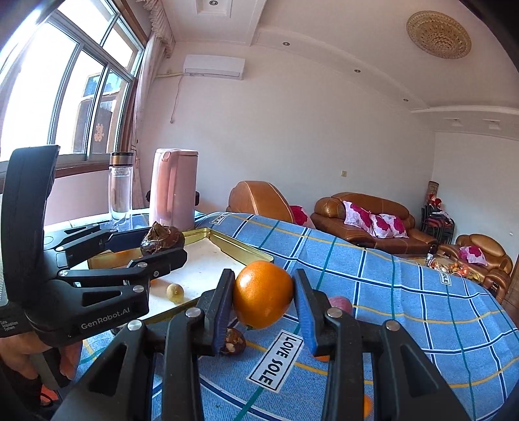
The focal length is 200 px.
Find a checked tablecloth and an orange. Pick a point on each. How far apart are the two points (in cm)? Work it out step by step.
Checked tablecloth: at (405, 291), depth ≈ 30.8 cm
Orange: at (262, 294), depth ≈ 9.7 cm
Offset in the image plane ≈ 30.7 cm
Depth offset = 30.8 − 9.7 = 21.1 cm
Straight-line distance = √(offset in the image plane² + depth offset²) = √(30.7² + 21.1²) = 37.3 cm
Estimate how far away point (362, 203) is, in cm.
264.3
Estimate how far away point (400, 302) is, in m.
0.291
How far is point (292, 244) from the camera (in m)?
0.458
